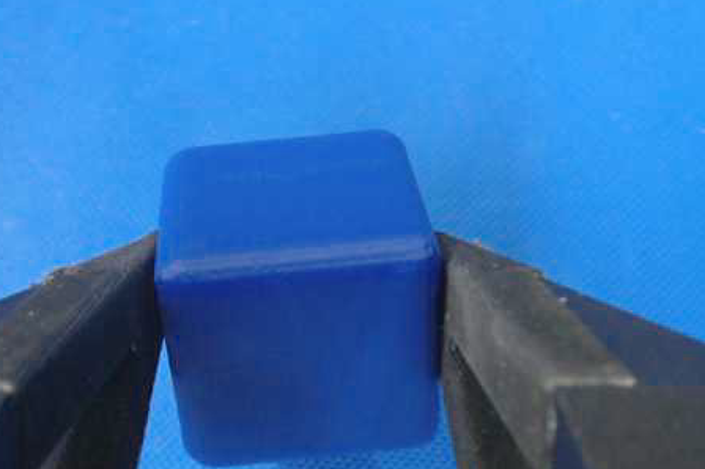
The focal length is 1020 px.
[request] Say the depth of the blue cloth at pixel [44, 11].
(A) 222mm
(B) 420mm
[reply] A
[request] From this photo, how wide is the blue block at pixel [299, 263]?
(A) 21mm
(B) 36mm
[reply] B
[request] Work out how far the blue block at pixel [299, 263] is from the camera's viewpoint.
(A) 129mm
(B) 204mm
[reply] A
[request] I'd like to know the distance between the blue cloth at pixel [44, 11] and the blue block at pixel [299, 263].
(A) 58mm
(B) 119mm
(C) 29mm
[reply] B
